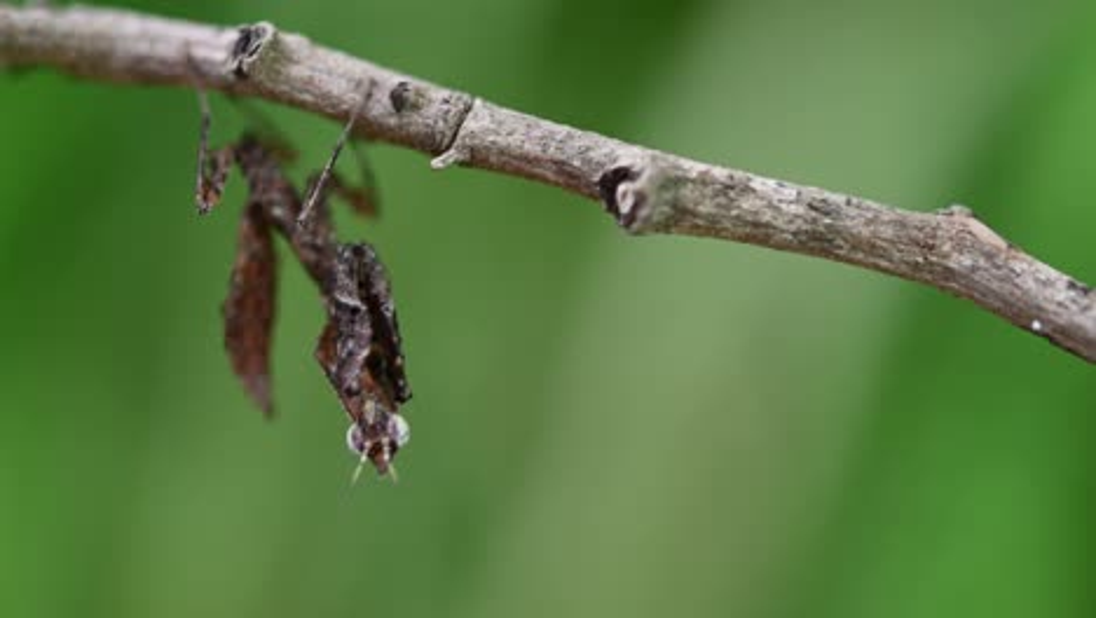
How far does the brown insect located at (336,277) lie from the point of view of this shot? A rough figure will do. 4 in.
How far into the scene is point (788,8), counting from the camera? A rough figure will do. 5 in.
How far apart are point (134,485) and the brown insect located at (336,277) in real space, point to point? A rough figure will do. 2 in.
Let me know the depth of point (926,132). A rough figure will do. 5 in.
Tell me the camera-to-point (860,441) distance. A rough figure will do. 5 in.
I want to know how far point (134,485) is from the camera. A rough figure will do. 6 in.
